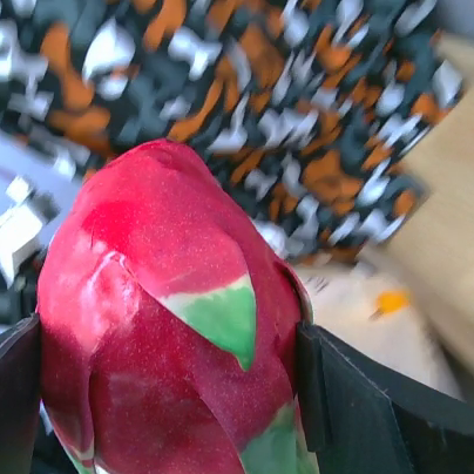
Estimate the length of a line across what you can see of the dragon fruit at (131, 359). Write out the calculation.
True size ≈ 7.3 cm
Opposite edges: (41, 371), (297, 339)
Apparent size = sqrt((297 - 41)^2 + (371 - 339)^2) = 258 px
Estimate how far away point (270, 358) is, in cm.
11.9
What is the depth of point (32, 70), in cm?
32.8
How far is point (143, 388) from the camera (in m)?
0.113
